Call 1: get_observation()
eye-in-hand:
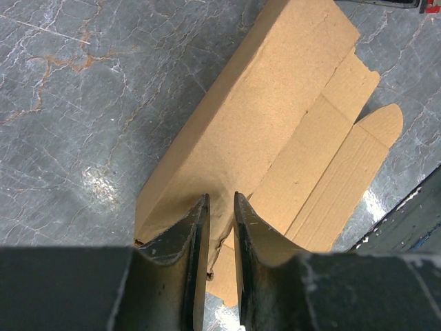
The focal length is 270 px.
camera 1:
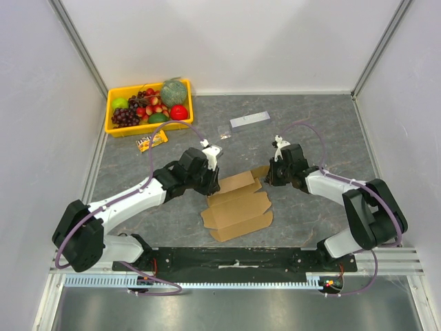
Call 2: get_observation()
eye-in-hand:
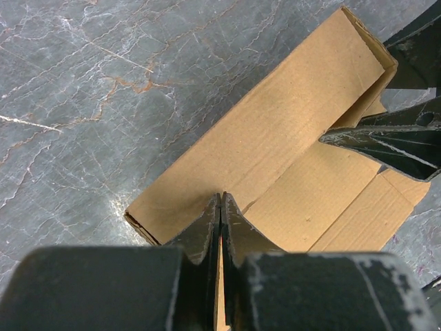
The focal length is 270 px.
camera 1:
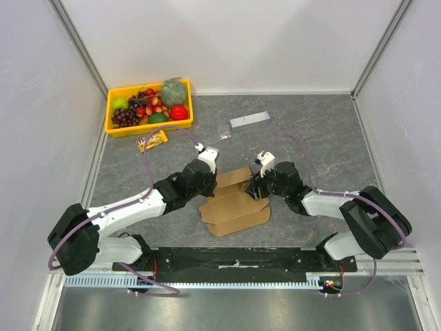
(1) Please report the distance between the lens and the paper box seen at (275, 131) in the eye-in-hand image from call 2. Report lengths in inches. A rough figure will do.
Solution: 6
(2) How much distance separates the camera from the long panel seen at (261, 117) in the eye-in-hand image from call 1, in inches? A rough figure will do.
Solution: 6
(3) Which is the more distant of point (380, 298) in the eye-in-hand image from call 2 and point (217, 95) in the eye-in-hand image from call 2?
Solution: point (217, 95) in the eye-in-hand image from call 2
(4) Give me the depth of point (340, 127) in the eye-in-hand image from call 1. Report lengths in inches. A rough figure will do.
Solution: 11
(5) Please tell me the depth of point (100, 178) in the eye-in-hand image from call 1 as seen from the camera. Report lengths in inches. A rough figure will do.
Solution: 8
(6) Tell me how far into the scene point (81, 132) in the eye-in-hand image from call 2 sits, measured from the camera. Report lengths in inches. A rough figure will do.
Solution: 9
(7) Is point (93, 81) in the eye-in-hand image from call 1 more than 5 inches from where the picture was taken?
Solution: yep
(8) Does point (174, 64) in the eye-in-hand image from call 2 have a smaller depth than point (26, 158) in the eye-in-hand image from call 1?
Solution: nope
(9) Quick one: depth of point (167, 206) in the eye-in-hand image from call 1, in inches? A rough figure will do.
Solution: 6
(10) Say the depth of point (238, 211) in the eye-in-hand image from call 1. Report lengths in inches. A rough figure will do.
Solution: 5
